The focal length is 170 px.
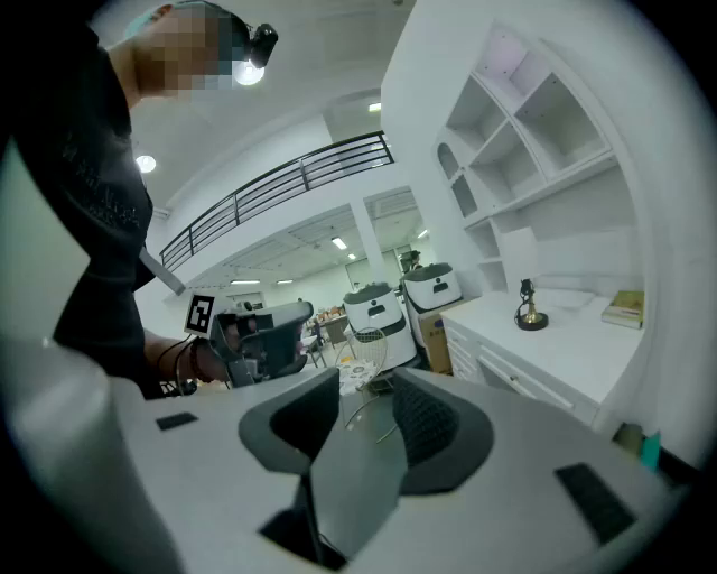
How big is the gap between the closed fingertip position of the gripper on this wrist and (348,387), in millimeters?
1194

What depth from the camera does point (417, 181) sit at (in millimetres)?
2025

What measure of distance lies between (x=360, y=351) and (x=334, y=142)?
3.841 meters

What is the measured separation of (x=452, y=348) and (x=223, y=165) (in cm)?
544.3

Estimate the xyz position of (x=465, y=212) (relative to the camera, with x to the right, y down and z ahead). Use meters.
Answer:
(0.694, -0.479, 0.968)

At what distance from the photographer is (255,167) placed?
2829mm

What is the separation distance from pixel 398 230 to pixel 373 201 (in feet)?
5.532

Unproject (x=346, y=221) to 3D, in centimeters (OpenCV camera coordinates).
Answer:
(-29.9, -135.2, 347.6)

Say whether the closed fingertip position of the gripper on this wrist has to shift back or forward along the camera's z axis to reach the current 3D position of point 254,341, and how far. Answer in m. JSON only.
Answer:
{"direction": "forward", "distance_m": 0.119}

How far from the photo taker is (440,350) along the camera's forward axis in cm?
134.3

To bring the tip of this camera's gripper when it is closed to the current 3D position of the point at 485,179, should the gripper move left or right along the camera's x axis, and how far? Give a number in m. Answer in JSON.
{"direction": "right", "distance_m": 0.729}

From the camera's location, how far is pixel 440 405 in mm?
62

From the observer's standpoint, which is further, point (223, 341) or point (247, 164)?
point (247, 164)

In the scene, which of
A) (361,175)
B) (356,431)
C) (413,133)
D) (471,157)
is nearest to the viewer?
(471,157)

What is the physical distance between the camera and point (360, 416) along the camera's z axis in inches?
51.73

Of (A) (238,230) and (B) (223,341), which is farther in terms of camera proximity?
(A) (238,230)

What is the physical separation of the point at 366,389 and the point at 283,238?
3.050 meters

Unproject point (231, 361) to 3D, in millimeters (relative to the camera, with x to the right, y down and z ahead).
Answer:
(-195, 116, 206)

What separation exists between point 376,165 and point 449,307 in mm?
2568

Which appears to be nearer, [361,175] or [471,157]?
[471,157]

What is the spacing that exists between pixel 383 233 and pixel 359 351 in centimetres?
340.1

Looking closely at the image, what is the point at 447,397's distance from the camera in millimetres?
63

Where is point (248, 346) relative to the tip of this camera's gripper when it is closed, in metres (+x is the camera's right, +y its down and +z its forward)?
(-0.167, 0.043, 0.118)

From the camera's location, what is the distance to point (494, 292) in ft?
3.359

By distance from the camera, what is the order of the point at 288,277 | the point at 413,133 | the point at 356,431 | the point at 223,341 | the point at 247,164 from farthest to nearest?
the point at 288,277, the point at 247,164, the point at 413,133, the point at 356,431, the point at 223,341

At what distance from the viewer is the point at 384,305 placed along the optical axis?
1.574m

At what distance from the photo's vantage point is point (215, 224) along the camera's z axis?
9.262 feet
